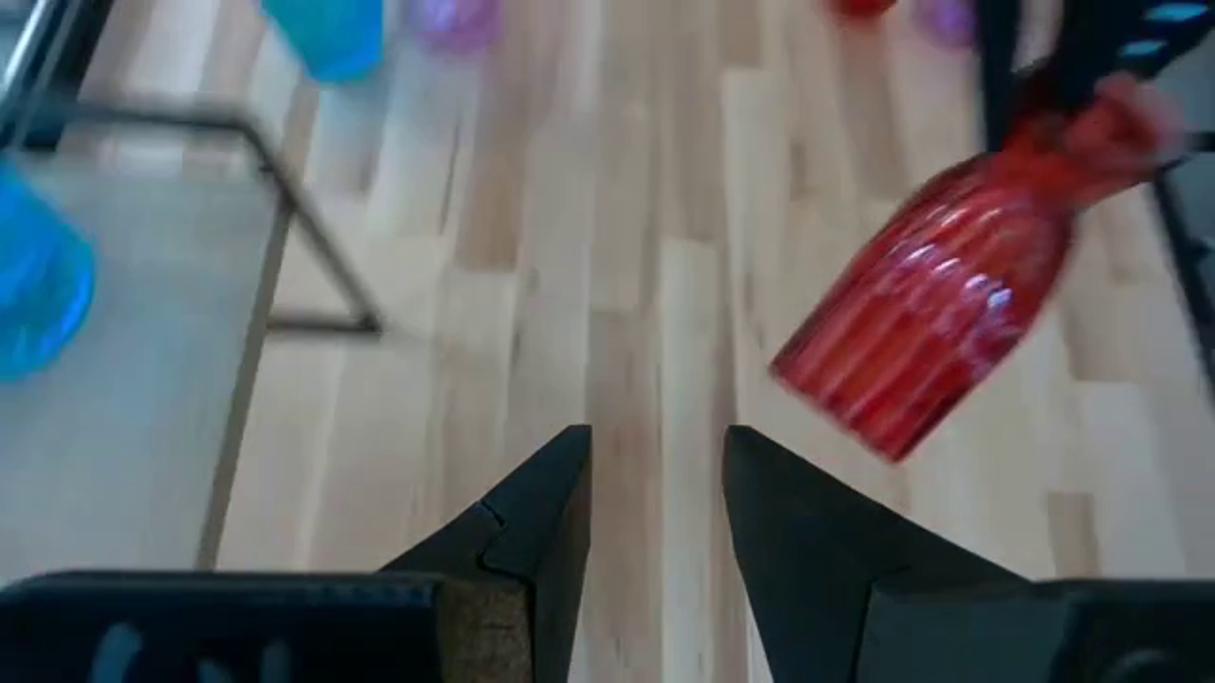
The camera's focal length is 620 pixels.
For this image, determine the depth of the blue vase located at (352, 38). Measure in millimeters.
about 371 mm
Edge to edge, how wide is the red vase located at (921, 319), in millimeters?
about 41 mm
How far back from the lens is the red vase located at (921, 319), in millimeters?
about 162 mm
